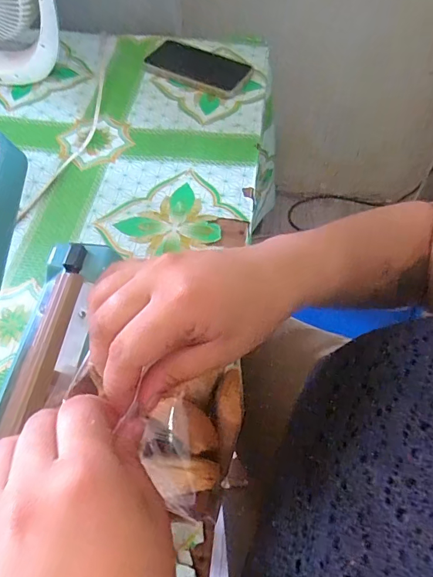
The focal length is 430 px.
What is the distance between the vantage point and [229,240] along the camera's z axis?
19.54 inches

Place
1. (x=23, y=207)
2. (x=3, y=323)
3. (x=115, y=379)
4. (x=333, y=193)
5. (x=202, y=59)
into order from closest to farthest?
(x=115, y=379), (x=3, y=323), (x=23, y=207), (x=202, y=59), (x=333, y=193)

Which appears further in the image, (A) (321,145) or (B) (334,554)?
(A) (321,145)

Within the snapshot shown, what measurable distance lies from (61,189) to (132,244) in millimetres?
142

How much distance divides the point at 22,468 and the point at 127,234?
36.9cm

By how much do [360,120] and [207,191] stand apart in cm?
84.4

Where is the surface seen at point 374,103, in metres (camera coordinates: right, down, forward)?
(0.419, -0.494, 1.130)

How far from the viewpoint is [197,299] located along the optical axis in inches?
7.80

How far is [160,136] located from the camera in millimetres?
597

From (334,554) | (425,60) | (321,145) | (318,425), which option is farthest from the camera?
(321,145)

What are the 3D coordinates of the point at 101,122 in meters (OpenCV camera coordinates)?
(-0.166, -0.240, 0.606)

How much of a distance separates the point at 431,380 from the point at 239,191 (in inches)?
15.05

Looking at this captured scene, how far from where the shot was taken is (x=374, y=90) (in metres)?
1.085

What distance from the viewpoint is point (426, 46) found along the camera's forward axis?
0.954m

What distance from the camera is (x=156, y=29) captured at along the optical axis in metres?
0.927

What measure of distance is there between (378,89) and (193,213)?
0.824 m

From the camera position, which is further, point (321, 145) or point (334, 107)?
point (321, 145)

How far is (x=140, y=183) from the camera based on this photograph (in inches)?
21.64

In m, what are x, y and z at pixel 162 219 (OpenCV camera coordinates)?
(-0.066, -0.085, 0.519)

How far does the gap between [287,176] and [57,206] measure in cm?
92.6

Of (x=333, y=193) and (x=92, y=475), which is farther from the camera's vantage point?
(x=333, y=193)

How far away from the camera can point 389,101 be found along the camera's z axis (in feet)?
3.678

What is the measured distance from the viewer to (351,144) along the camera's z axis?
127.1 centimetres
